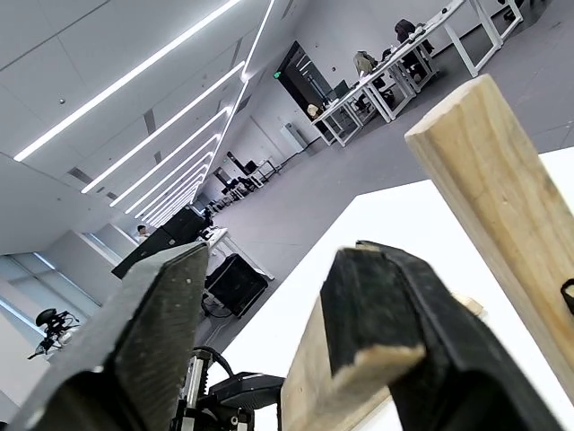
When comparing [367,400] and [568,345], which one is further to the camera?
[568,345]

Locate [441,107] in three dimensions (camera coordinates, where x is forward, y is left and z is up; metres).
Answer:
(0.118, -0.068, 0.054)

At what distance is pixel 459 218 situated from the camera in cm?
13.1

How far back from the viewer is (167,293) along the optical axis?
0.069 metres

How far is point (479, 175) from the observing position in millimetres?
113

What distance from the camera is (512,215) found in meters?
0.115

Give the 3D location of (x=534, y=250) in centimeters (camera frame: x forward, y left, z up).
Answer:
(11.6, -10.6, -0.7)

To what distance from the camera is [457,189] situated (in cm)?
11.7

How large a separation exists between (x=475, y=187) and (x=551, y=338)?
0.081 m

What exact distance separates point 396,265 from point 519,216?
82 millimetres

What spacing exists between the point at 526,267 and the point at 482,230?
2.4 centimetres

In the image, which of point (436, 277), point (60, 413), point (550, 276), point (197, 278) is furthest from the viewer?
point (550, 276)

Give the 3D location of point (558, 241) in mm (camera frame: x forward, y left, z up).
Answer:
(115, -116, -4)

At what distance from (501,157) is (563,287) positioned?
0.063m

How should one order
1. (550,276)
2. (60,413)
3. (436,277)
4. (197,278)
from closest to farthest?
(60,413) → (436,277) → (197,278) → (550,276)

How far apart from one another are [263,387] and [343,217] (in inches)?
23.48

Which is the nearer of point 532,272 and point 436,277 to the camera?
point 436,277

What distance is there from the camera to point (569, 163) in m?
0.340

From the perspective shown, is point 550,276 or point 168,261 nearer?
point 168,261

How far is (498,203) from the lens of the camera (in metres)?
0.114

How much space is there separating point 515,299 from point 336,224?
2.044 feet

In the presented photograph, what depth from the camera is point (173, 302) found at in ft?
0.238

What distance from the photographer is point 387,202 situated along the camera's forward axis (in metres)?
0.620
